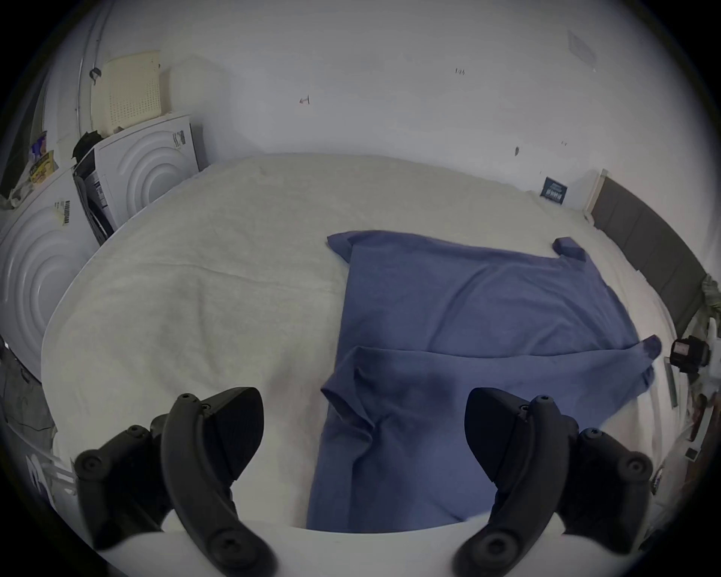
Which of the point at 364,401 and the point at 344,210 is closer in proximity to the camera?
the point at 364,401

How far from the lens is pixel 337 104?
693 millimetres

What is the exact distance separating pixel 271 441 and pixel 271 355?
0.079 metres

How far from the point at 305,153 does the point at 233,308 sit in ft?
2.640

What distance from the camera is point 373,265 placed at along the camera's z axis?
0.249 metres

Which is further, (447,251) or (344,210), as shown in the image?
(344,210)

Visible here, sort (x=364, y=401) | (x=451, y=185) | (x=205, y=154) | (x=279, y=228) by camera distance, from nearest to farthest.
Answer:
(x=364, y=401) < (x=279, y=228) < (x=451, y=185) < (x=205, y=154)

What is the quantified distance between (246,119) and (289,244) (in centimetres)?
101.0

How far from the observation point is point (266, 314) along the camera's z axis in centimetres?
21.1

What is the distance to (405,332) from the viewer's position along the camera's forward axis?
7.79 inches

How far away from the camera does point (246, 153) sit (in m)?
0.866

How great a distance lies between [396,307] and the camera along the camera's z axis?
21.6 cm

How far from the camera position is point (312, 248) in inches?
11.30

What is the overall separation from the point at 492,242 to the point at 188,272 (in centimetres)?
50.3

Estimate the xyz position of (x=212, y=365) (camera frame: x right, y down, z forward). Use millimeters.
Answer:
(-143, 73, 166)

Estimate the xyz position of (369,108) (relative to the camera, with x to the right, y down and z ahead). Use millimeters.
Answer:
(35, -762, 693)

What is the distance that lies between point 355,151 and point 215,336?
934 millimetres

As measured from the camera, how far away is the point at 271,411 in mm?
147

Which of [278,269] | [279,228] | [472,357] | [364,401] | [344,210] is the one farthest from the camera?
[344,210]

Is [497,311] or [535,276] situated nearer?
[497,311]

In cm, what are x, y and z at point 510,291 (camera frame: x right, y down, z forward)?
(19.7, 0.3, 24.0)

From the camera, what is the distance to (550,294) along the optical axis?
239 mm

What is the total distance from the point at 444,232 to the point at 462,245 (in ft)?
0.172
